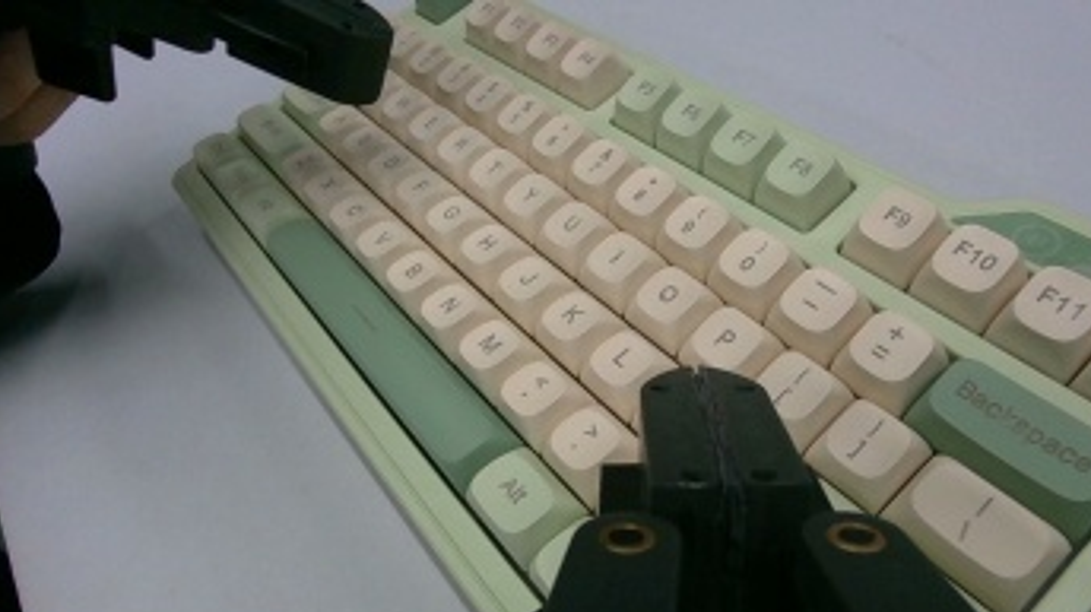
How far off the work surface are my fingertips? 0.057 m
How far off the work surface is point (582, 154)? 0.034 m
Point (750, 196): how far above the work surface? 0.029 m
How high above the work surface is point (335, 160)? 0.027 m
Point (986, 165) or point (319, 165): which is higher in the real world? point (319, 165)
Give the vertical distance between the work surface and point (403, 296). 0.028 m
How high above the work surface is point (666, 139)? 0.033 m
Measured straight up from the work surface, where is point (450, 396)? 0.027 m
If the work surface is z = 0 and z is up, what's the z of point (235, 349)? 0.000 m
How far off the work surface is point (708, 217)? 0.035 m
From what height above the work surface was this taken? 0.153 m
